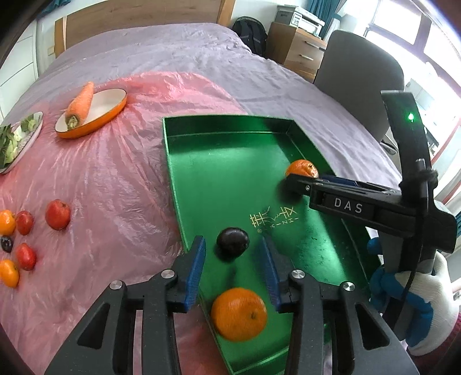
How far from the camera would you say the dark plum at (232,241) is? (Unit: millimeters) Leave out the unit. 142
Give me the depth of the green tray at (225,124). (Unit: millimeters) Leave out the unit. 243
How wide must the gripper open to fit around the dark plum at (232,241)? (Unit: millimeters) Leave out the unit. 26
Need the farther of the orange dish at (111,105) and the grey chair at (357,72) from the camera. grey chair
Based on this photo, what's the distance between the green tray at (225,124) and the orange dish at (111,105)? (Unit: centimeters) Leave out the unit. 22.9
